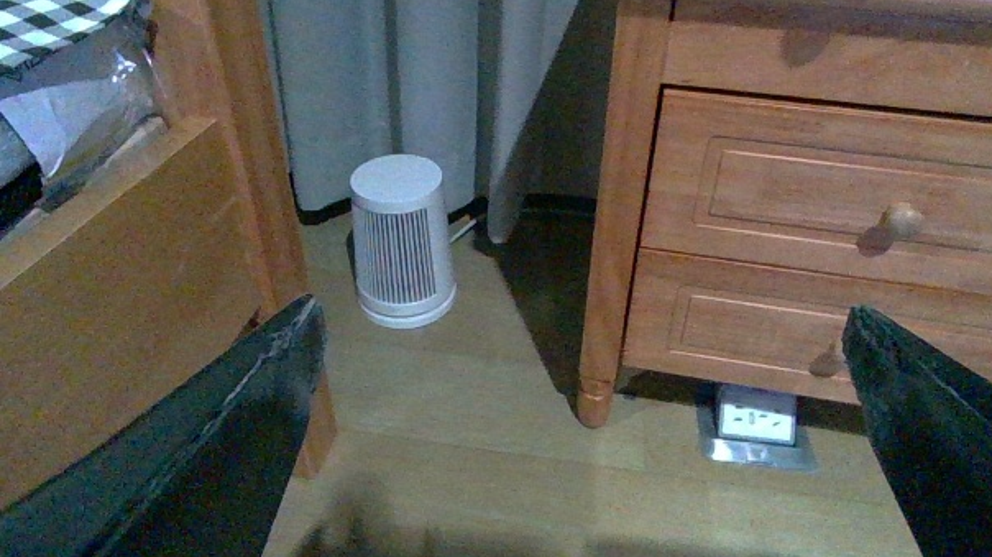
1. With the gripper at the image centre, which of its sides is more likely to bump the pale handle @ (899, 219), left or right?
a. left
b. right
b
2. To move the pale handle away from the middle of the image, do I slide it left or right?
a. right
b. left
a
